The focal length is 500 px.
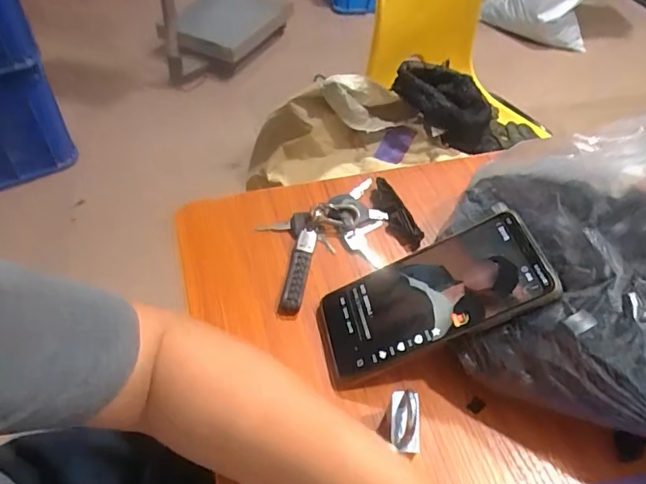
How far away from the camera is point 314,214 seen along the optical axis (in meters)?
0.46

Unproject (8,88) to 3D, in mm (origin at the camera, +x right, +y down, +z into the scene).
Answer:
(-694, -339, 1115)

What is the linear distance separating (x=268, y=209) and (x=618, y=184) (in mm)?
287

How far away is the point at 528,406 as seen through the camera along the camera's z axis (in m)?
0.35

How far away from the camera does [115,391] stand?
10.97 inches

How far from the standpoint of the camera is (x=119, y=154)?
158.8cm

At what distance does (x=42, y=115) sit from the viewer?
1230mm

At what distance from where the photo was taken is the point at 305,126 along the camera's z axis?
33.49 inches

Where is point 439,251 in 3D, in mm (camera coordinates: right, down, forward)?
(90, 7, 388)

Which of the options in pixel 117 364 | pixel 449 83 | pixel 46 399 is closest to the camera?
pixel 46 399

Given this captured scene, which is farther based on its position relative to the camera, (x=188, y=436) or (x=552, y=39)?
(x=552, y=39)

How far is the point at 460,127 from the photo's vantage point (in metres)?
0.95

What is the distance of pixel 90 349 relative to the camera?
26.4cm

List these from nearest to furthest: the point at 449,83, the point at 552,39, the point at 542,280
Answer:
the point at 542,280 → the point at 449,83 → the point at 552,39

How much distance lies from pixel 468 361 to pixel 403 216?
0.15 meters

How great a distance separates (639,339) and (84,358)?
32.3 centimetres

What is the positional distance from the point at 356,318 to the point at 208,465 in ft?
0.49

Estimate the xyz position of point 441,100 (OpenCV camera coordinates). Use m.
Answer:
(0.213, -0.255, 0.903)

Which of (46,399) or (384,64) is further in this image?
(384,64)

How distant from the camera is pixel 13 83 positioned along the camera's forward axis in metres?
1.12

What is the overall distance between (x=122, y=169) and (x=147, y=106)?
0.879ft

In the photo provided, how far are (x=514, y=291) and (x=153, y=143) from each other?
1.39 metres
